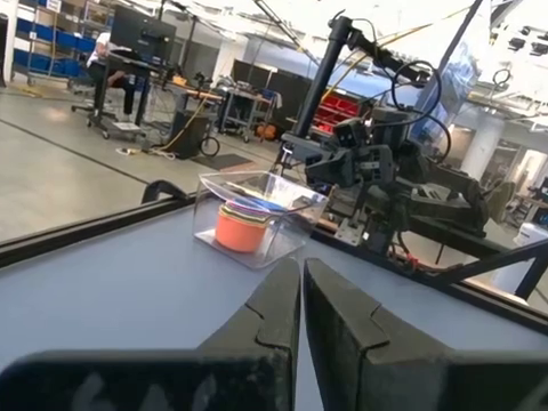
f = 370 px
viewer distance to pixel (250, 324): 6.5 cm
farther one between pixel (532, 200) and pixel (362, 246): pixel (532, 200)
Euclidean pixel (532, 200)–pixel (362, 246): 442.3 cm
pixel (332, 138) depth: 67.5 cm
distance from camera to pixel (483, 300): 68.4 cm
